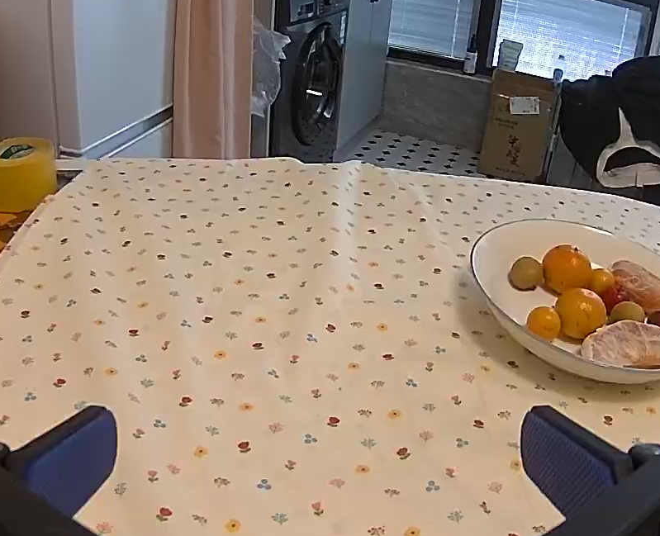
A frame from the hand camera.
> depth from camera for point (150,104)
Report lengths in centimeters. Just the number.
123
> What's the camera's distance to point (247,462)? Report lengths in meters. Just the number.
0.32
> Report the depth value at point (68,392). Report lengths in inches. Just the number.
13
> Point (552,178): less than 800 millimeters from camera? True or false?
False.
